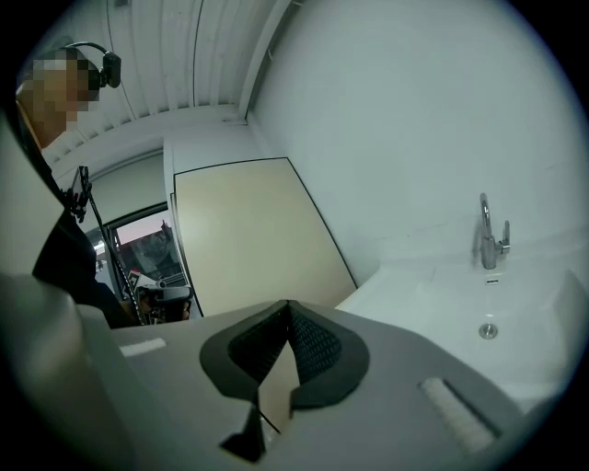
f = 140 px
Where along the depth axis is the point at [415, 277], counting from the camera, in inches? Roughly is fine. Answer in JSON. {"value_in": 19}
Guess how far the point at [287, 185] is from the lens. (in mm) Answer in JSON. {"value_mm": 1023}
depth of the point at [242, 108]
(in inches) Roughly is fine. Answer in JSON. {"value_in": 52}
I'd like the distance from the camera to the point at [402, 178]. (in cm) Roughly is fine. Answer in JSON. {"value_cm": 50}
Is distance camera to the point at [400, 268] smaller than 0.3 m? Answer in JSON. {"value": false}
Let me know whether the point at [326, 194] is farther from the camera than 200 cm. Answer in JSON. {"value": false}
